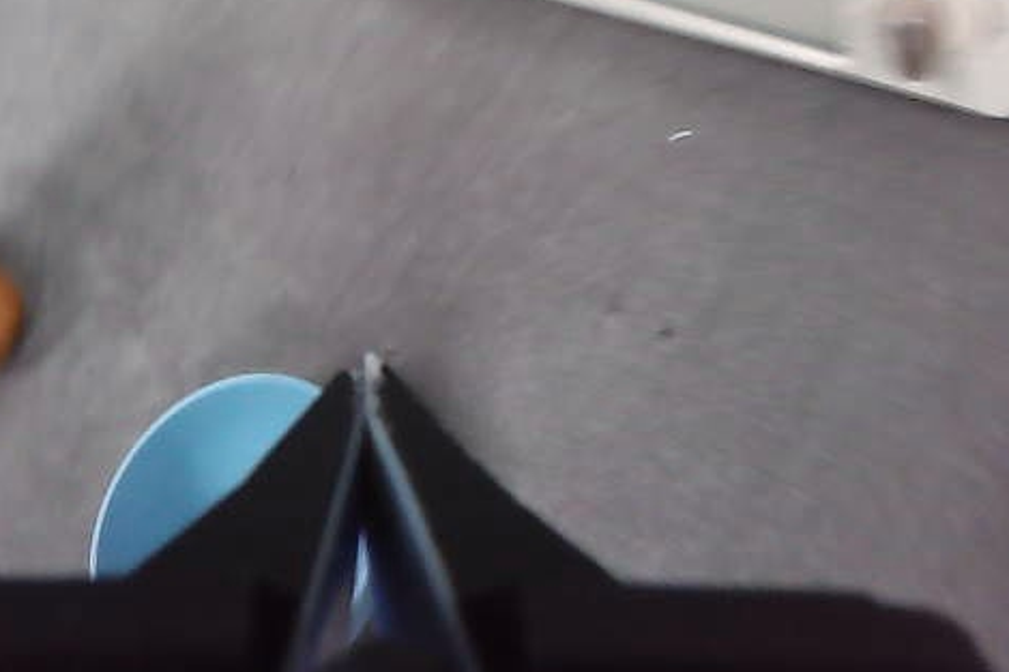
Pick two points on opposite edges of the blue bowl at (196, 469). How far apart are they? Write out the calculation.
Actual size ≈ 10.0 cm
Edge pixels: (88, 562), (277, 374)
Size in pixels = √((277 - 88)² + (562 - 374)²) = 267 px
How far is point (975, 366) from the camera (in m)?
0.341
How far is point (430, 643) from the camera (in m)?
0.084
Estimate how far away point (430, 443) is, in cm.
10.6
